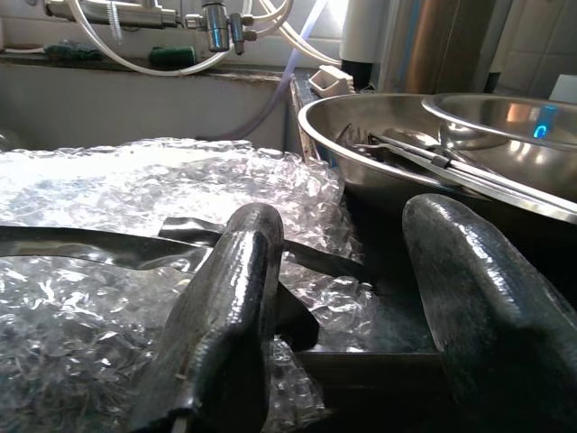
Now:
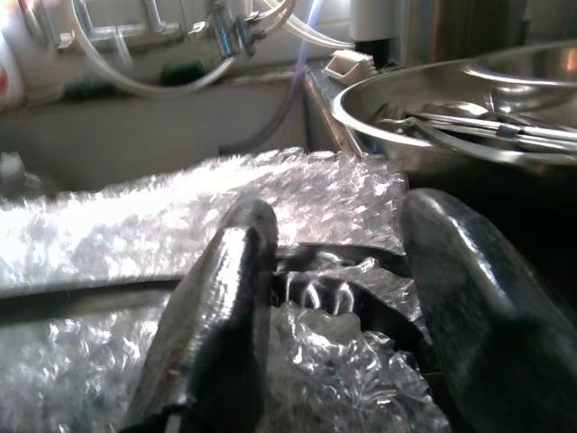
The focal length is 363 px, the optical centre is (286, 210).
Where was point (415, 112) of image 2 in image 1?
[377, 134]
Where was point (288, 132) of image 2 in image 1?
[265, 132]
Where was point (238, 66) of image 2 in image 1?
[227, 62]
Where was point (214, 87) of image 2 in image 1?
[200, 76]
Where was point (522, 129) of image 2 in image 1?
[449, 162]
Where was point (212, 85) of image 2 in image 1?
[198, 74]
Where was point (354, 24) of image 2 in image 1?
[344, 44]
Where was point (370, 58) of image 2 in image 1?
[351, 78]
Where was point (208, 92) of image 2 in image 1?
[193, 80]
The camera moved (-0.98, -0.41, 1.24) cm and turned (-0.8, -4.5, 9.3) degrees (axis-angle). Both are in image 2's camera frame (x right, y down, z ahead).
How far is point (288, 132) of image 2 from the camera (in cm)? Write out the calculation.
In image 1: (265, 132)
Lens distortion: small
Without the rotation = (265, 132) rotated by (0.8, 4.5, -9.3) degrees = (281, 129)
Shift in x = 281 - 288 = -7 px, too small to triangulate
Depth ≈ 54.6 cm
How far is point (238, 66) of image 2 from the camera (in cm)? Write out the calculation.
In image 1: (227, 62)
Lens distortion: small
Without the rotation = (227, 62) rotated by (0.8, 4.5, -9.3) degrees = (232, 67)
Shift in x = 232 - 238 = -6 px, too small to triangulate
Depth ≈ 52.7 cm
